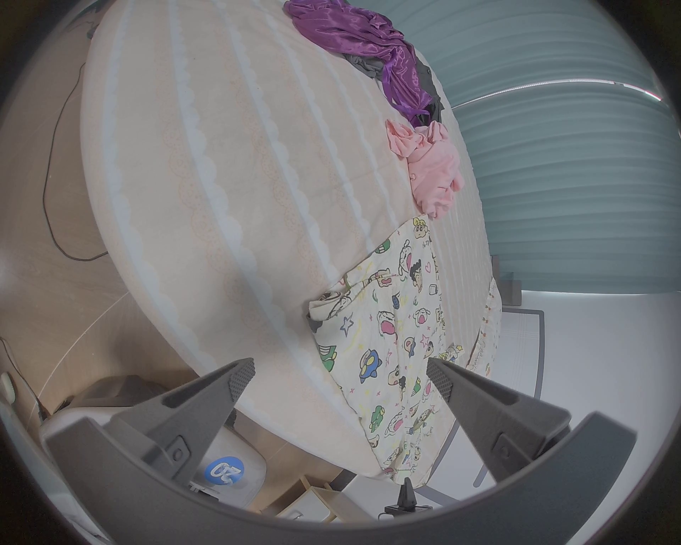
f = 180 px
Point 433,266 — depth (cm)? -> 37 cm
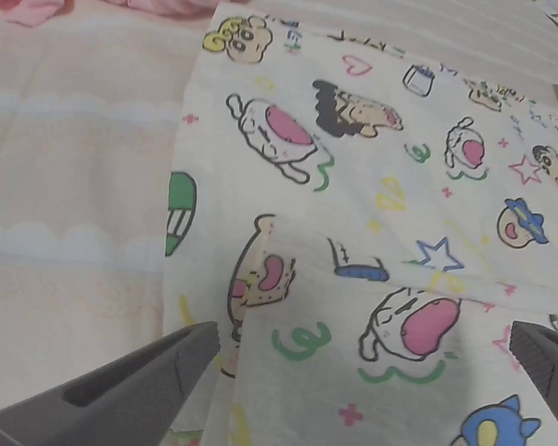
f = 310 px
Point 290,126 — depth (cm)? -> 16 cm
